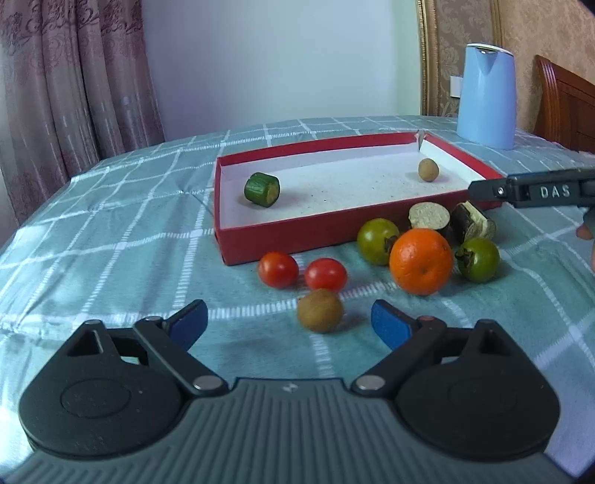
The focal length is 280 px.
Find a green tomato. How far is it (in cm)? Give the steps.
Position in the image: (376, 236)
Endpoints: (367, 261), (384, 219)
Size in pixels = sqrt((384 - 367)^2 + (261 - 219)^2) = 45 px
Real size: about 3.3 cm
Depth = focal length * real size / size in pixels = 280 * 3.3 / 45 = 20.5 cm
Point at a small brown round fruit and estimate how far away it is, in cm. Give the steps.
Position in the image: (319, 308)
Endpoints: (301, 323), (339, 299)
Size in pixels = sqrt((339 - 301)^2 + (323 - 299)^2) = 45 px
Real size: about 2.5 cm
Depth = focal length * real size / size in pixels = 280 * 2.5 / 45 = 15.6 cm
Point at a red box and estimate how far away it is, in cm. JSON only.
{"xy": [337, 184], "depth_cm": 31.7}
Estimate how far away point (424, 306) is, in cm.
16.2
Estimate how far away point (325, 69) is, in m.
1.012
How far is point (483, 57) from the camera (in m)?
0.369
